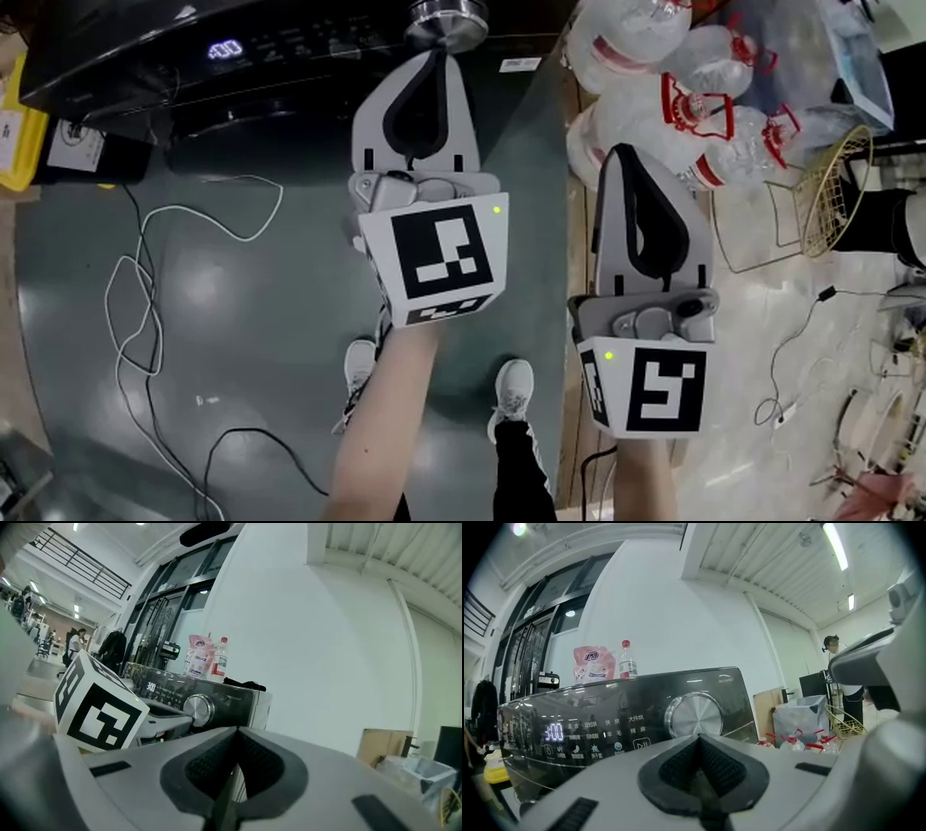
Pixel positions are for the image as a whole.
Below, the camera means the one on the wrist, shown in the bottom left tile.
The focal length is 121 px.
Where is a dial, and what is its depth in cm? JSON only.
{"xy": [197, 706], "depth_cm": 23.1}
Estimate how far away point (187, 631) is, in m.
1.90
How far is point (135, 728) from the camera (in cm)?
9.0
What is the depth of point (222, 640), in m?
0.60
